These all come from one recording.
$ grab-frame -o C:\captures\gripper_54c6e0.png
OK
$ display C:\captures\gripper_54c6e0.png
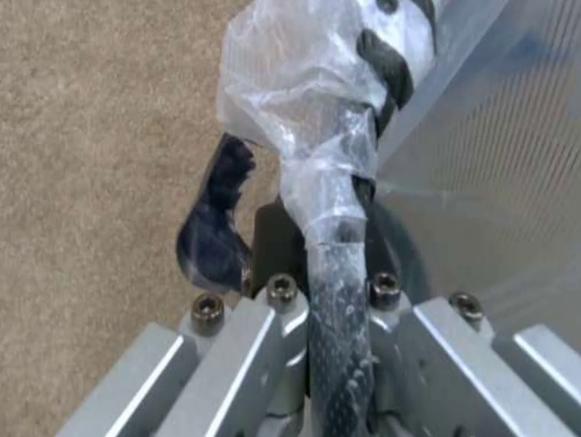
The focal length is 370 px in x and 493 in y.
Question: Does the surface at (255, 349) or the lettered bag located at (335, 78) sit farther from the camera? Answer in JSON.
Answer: {"result": "lettered bag located at (335, 78)"}

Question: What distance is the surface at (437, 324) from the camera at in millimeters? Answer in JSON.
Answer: {"result_mm": 84}

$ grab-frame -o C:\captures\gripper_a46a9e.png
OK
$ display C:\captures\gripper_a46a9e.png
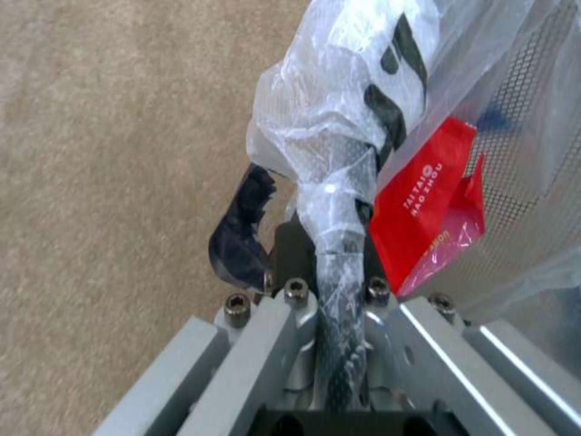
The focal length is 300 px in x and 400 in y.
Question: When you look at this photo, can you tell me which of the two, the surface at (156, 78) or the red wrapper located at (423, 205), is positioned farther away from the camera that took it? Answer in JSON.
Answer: {"result": "surface at (156, 78)"}

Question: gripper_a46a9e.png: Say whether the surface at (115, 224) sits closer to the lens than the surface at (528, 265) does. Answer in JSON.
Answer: {"result": false}

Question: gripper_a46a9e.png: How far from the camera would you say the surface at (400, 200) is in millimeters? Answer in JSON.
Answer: {"result_mm": 193}

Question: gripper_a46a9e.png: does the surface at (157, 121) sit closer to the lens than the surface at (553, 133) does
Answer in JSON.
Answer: {"result": false}

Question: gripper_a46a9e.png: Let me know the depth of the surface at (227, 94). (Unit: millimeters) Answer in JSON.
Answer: {"result_mm": 421}

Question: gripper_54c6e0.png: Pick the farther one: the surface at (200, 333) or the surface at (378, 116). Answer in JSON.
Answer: {"result": "surface at (378, 116)"}

